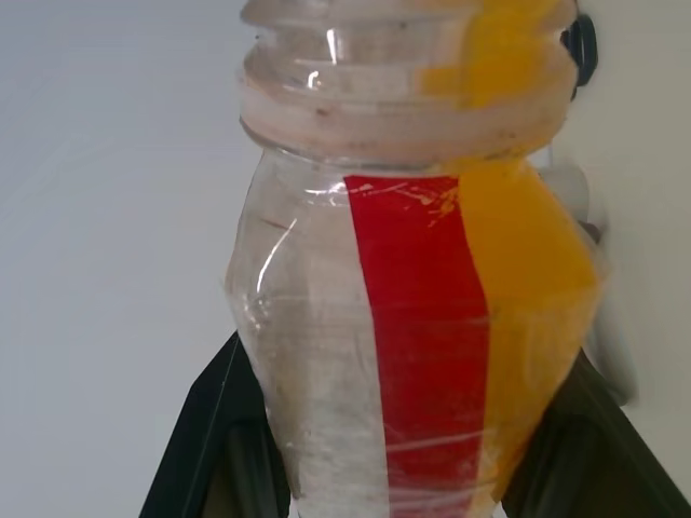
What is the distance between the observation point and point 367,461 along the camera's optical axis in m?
0.065

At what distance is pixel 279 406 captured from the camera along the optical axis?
6.7 centimetres

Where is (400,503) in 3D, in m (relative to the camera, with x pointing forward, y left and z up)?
(0.066, -0.009, -0.037)

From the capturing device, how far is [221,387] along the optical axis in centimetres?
6.5

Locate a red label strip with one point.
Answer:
(421,344)

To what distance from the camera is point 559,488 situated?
0.063m

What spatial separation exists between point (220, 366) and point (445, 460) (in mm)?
37

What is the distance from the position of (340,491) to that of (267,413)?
0.017 metres

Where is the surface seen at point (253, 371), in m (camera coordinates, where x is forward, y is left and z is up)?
(0.067, 0.014, -0.017)

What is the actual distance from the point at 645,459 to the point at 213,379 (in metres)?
0.064

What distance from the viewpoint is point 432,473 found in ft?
0.210

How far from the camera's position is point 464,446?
6.3cm

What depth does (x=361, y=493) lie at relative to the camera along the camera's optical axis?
0.067 metres

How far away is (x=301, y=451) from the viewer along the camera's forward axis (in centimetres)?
6.8
